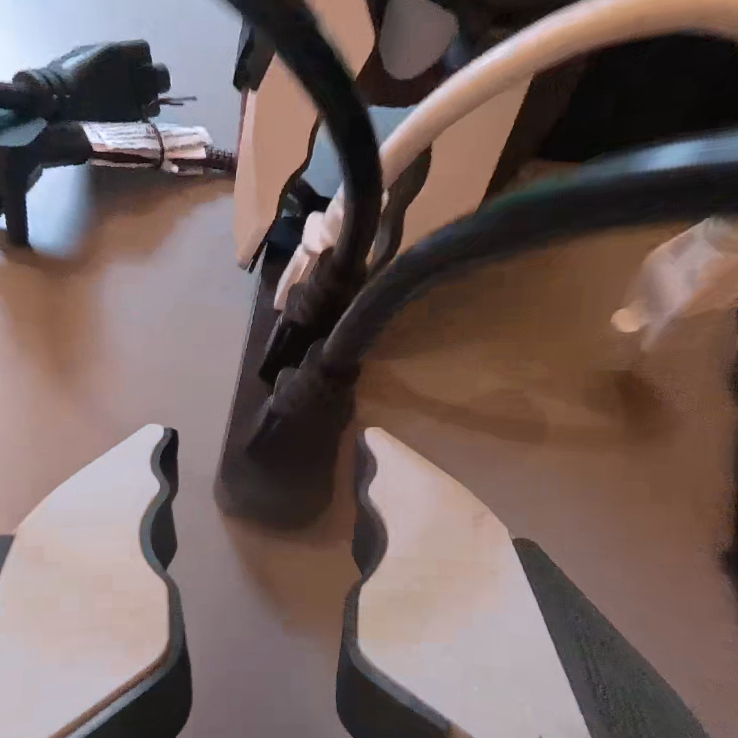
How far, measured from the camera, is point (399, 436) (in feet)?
0.742

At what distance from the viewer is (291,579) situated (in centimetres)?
18.2

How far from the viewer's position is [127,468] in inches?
3.93

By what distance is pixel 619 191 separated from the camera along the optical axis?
0.076 m

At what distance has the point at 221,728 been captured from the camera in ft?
0.493

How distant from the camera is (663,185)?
0.241 feet

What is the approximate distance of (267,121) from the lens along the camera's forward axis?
197 mm

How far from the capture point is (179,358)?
0.210 meters
